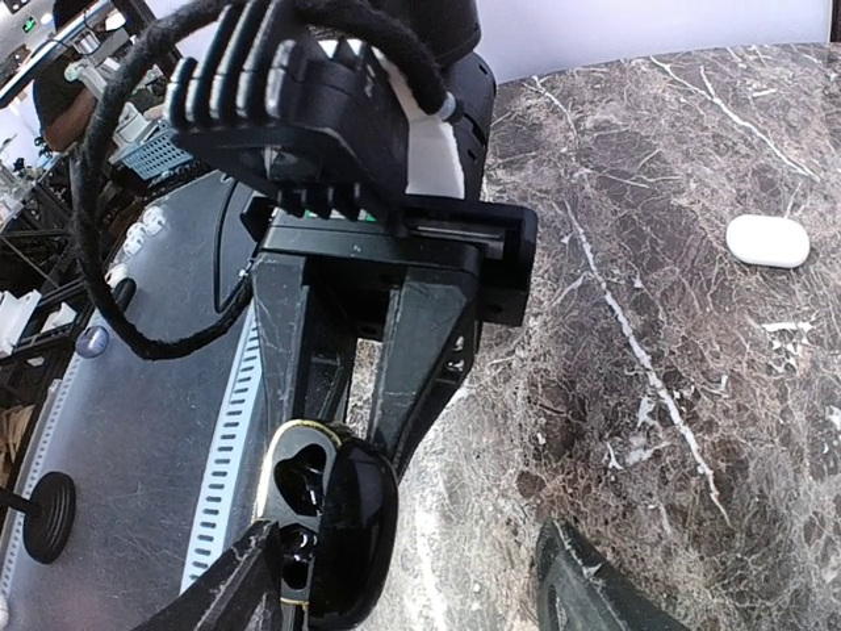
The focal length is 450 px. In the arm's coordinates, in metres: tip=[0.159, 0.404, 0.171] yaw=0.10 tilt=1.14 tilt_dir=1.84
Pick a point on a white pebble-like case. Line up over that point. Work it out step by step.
White pebble-like case: pixel (775, 242)
Spot straight below the gripper: (510, 584)
Gap right in the picture ≈ 0.223 m
Gap up in the picture ≈ 0.174 m
Picture right, in the arm's axes = (cos(yaw), sin(yaw)) = (cos(0.10), sin(0.10)) = (0.995, 0.100)
Picture up, in the arm's axes = (-sin(yaw), cos(yaw)) = (-0.100, 0.995)
Move = gap right · picture right + gap up · picture up = 0.223 · (0.995, 0.100) + 0.174 · (-0.100, 0.995) = (0.204, 0.195) m
Goal = tip + move = (0.159, 0.404) + (0.204, 0.195) = (0.363, 0.599) m
Distance to move = √(0.204² + 0.195²) = 0.282 m
Lined up already (within 0.02 m)? 0.282 ≥ 0.02, so no
